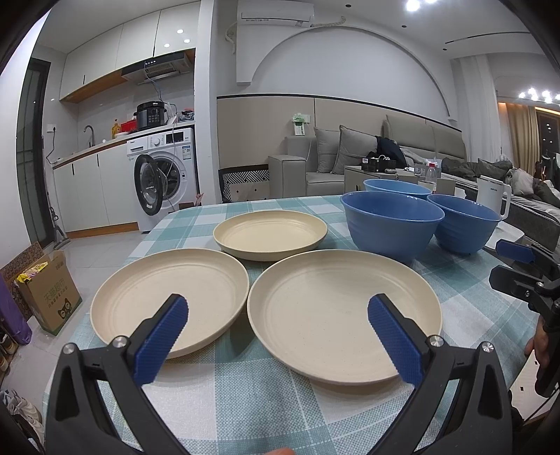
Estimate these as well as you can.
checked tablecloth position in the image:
(252, 402)
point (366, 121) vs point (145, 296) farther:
point (366, 121)
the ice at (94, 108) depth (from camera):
not visible
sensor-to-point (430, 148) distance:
222.6 cm
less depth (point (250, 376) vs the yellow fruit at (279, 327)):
yellow fruit not found
